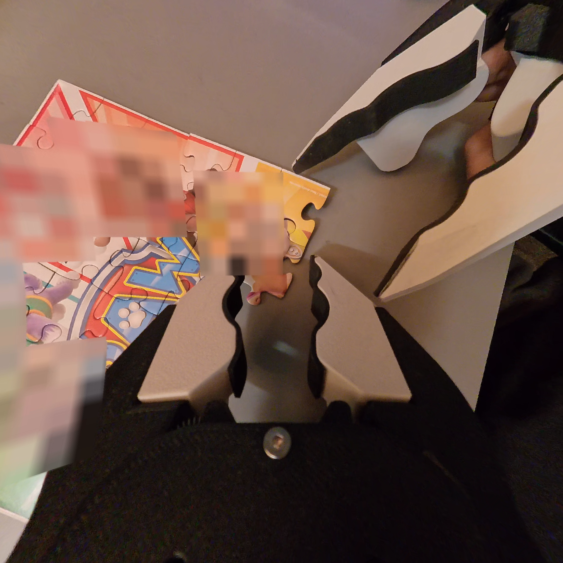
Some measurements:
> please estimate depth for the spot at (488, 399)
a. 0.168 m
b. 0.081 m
a. 0.168 m
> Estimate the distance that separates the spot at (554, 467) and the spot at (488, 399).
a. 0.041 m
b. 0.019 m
a. 0.041 m
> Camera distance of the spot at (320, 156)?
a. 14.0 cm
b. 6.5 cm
a. 14.0 cm
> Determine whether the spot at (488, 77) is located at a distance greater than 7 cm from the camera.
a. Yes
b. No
a. Yes
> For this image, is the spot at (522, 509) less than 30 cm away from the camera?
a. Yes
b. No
a. Yes
